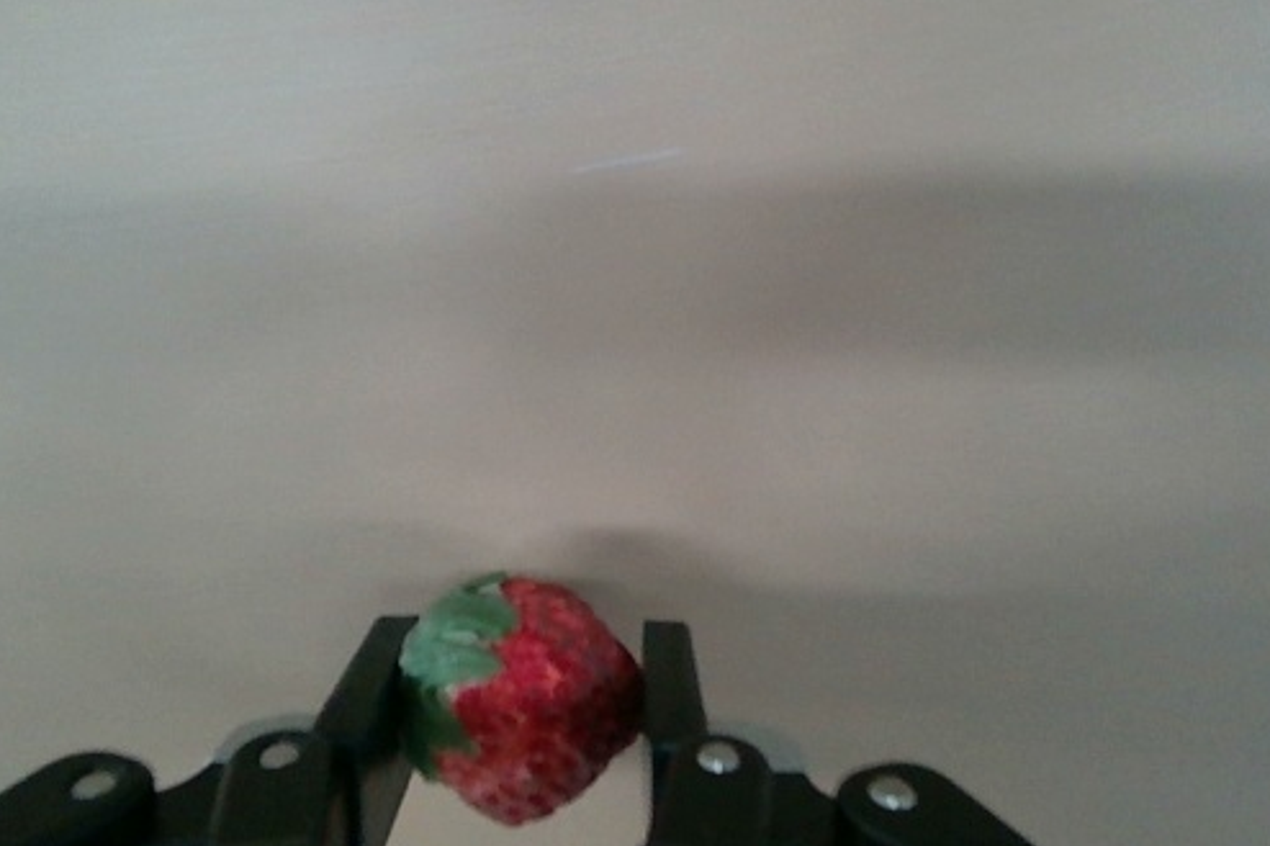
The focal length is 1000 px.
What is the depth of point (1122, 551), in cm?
15.9
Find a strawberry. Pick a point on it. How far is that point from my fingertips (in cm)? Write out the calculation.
Where the fingertips would meet: pixel (534, 677), depth ≈ 16.4 cm
Strawberry: pixel (518, 700), depth ≈ 13.6 cm
Forward = object depth - fingertip depth = 13.6 - 16.4 = -2.8 cm
Right of the fingertips ≈ 0.0 cm
Down from the fingertips ≈ -0.7 cm
Distance = √(forward² + right² + down²) = √((-2.8)² + 0.0² + (-0.7)²) = 2.9 cm
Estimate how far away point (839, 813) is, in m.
0.109
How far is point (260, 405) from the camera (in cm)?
17.3
